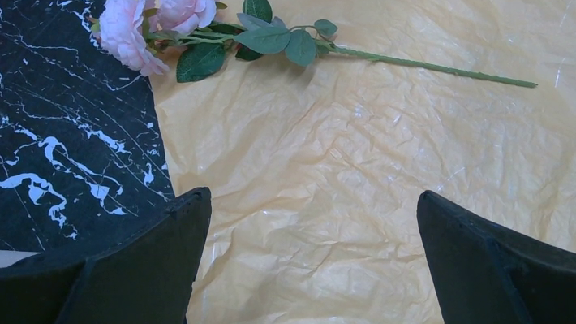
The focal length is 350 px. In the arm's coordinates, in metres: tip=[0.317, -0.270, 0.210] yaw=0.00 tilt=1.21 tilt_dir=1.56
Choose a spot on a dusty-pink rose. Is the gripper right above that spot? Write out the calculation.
Dusty-pink rose: pixel (122, 41)
Where the gripper would land: (310, 238)
Error right in the picture ≈ -0.162 m
Error up in the picture ≈ 0.155 m
Picture right, in the arm's axes = (cos(yaw), sin(yaw)) = (cos(0.00), sin(0.00)) = (1.000, 0.000)
Picture up, in the arm's axes = (-sin(yaw), cos(yaw)) = (0.000, 1.000)
Move = error right * picture right + error up * picture up = -0.162 * (1.000, 0.000) + 0.155 * (0.000, 1.000) = (-0.162, 0.155) m
New position = tip + move = (0.317, -0.270) + (-0.162, 0.155) = (0.155, -0.115) m
Distance to move = sqrt((-0.162)^2 + 0.155^2) = 0.224 m
Lined up (within 0.02 m)? 0.224 >= 0.02, so no
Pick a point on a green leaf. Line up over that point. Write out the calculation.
Green leaf: pixel (201, 60)
Where the gripper would land: (310, 238)
Error right in the picture ≈ -0.117 m
Error up in the picture ≈ 0.182 m
Picture right, in the arm's axes = (cos(yaw), sin(yaw)) = (cos(0.00), sin(0.00)) = (1.000, 0.000)
Picture up, in the arm's axes = (-sin(yaw), cos(yaw)) = (0.000, 1.000)
Move = error right * picture right + error up * picture up = -0.117 * (1.000, 0.000) + 0.182 * (0.000, 1.000) = (-0.117, 0.182) m
New position = tip + move = (0.317, -0.270) + (-0.117, 0.182) = (0.200, -0.088) m
Distance to move = sqrt((-0.117)^2 + 0.182^2) = 0.216 m
Lined up before moving (within 0.02 m)? 0.216 >= 0.02, so no
